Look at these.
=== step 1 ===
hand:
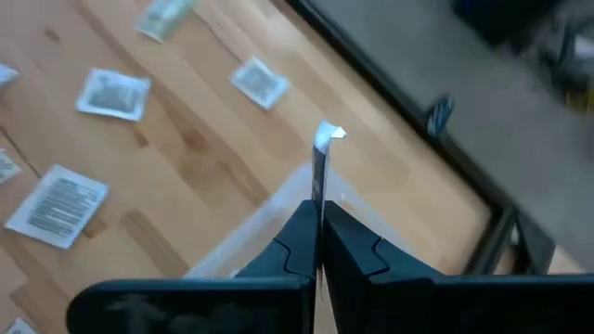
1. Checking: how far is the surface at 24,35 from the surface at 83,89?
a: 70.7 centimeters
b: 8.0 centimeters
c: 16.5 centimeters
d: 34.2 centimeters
b: 8.0 centimeters
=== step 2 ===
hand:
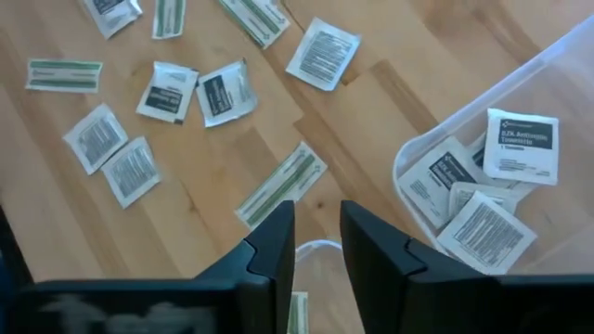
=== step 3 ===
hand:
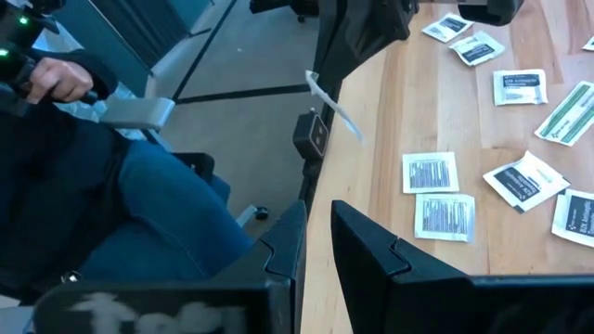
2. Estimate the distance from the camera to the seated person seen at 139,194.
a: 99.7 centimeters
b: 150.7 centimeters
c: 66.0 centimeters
c: 66.0 centimeters
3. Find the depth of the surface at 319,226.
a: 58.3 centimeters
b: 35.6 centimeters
b: 35.6 centimeters
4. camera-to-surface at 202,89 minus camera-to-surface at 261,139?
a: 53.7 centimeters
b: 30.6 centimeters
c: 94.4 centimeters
a: 53.7 centimeters
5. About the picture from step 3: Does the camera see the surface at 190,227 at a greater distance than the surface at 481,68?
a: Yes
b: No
a: Yes
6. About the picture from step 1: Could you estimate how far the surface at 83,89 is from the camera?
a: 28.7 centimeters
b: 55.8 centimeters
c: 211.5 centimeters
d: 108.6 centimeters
a: 28.7 centimeters
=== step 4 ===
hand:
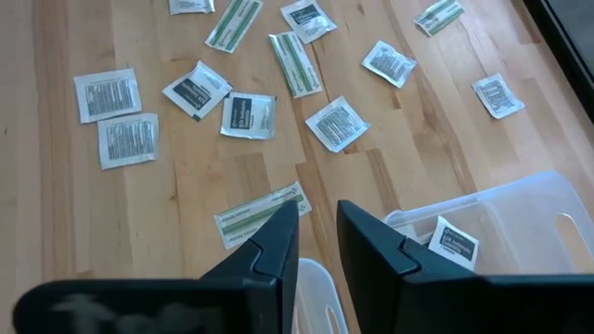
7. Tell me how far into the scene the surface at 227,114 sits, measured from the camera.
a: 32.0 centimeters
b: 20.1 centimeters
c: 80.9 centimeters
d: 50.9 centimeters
a: 32.0 centimeters
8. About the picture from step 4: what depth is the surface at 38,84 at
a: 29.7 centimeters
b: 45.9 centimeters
a: 29.7 centimeters
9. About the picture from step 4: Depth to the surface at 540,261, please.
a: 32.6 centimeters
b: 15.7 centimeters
a: 32.6 centimeters
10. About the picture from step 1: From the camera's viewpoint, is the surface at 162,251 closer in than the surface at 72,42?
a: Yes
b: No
a: Yes
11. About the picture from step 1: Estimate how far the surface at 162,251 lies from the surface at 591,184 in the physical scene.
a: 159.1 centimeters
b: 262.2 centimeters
b: 262.2 centimeters
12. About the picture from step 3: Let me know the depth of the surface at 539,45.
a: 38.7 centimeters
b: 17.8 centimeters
a: 38.7 centimeters
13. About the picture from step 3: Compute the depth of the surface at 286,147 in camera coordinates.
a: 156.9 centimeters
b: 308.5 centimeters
a: 156.9 centimeters
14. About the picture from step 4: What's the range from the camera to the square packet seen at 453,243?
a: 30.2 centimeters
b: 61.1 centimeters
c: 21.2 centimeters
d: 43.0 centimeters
a: 30.2 centimeters
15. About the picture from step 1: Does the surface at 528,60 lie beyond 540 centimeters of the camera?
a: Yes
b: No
b: No
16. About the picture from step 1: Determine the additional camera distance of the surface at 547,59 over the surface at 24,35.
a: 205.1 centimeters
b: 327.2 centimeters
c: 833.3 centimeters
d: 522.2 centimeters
a: 205.1 centimeters
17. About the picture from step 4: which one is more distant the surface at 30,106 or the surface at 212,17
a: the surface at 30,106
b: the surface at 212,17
b: the surface at 212,17
